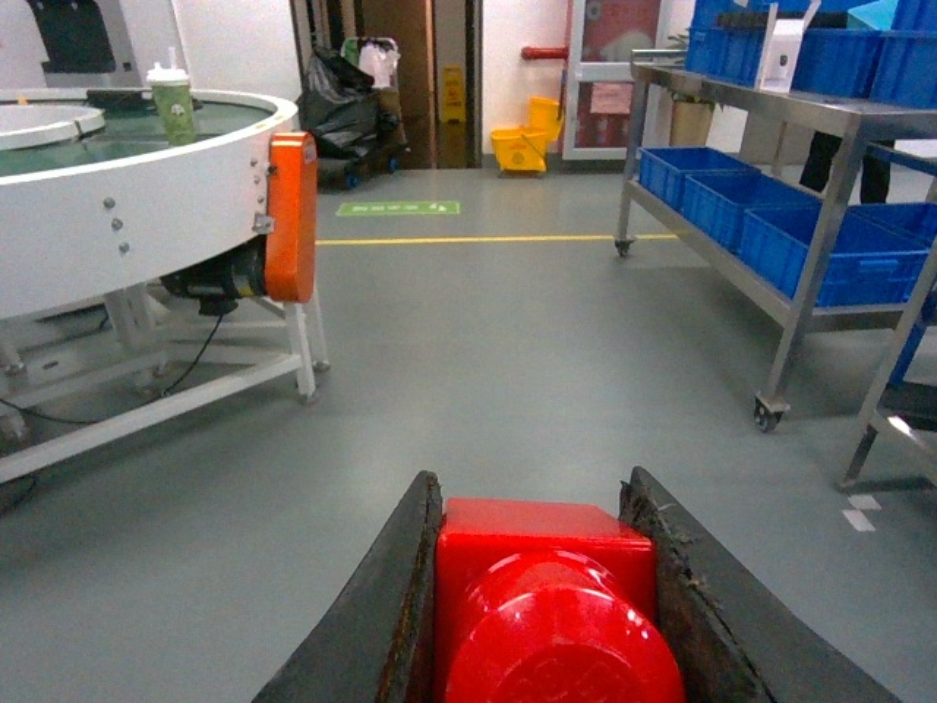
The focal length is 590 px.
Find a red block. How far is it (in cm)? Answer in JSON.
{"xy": [551, 607], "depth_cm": 6.8}
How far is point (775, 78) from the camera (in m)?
1.833
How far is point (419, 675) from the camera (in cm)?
7.5
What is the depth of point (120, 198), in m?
1.152
